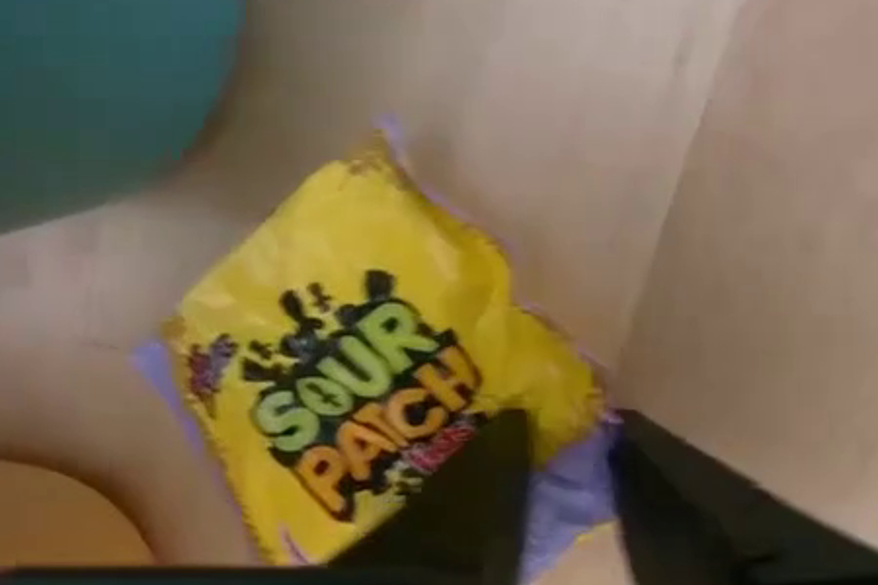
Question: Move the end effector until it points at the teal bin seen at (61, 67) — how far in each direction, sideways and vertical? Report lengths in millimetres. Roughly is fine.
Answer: 58 to the left, 59 up

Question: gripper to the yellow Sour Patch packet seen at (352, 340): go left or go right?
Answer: left

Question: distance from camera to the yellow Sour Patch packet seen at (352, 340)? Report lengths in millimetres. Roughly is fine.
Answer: 87

